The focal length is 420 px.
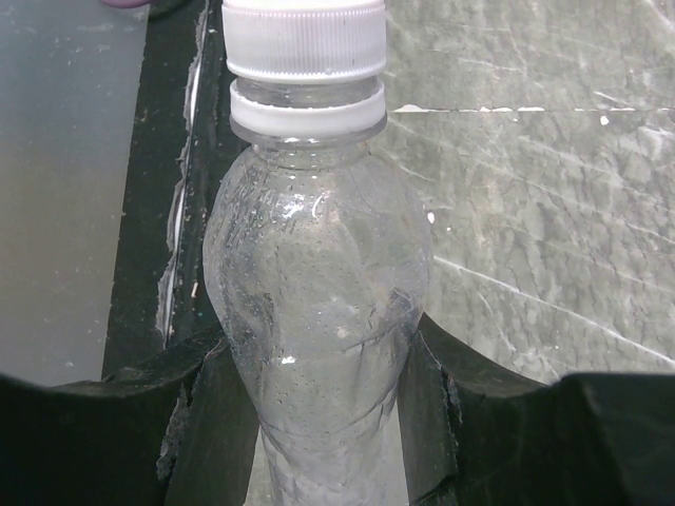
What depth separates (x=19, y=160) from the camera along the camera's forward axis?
369 mm

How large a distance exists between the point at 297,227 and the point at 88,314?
329 millimetres

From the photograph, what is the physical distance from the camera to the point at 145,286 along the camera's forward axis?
0.33m

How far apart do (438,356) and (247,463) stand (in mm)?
63

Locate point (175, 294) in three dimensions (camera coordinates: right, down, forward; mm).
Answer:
(-134, 34, 326)

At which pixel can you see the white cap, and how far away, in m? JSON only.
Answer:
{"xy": [306, 40], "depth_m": 0.067}

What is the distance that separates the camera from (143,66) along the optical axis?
36.1 cm

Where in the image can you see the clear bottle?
(316, 253)

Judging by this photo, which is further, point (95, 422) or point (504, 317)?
point (504, 317)

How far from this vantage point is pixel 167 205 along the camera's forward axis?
0.34 metres

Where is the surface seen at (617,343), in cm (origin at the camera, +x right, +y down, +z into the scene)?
(18.3, 6.2, 27.6)

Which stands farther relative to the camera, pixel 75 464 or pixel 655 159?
pixel 655 159

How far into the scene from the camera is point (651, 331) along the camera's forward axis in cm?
27.4

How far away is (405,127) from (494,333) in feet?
0.55

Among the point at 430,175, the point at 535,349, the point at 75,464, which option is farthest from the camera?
the point at 430,175

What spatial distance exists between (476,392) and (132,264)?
33.4cm

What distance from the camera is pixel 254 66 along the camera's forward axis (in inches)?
2.79

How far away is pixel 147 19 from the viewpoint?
0.37 m

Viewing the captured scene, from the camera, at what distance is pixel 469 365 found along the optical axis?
8.2 cm
